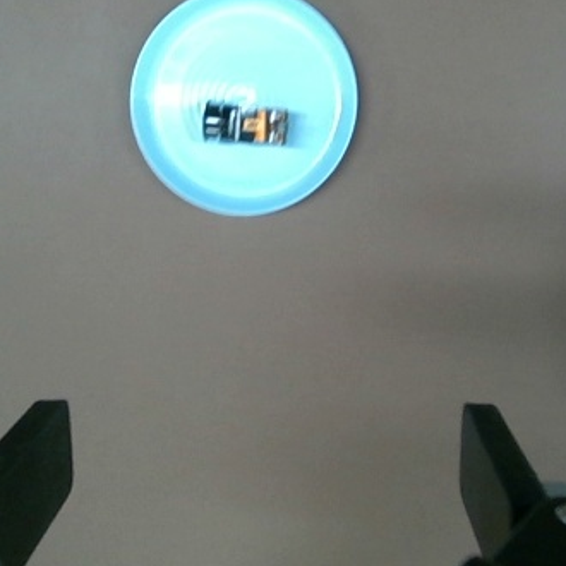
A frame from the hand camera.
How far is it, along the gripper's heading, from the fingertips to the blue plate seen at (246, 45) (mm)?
Roughly 402 millimeters ahead of the tips.

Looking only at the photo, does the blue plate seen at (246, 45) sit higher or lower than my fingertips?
The blue plate seen at (246, 45) is higher in the photo.

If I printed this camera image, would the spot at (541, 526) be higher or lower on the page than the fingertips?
The spot at (541, 526) is lower in the camera image.

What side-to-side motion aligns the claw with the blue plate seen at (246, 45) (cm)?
Close to 4.1 centimeters to the left.

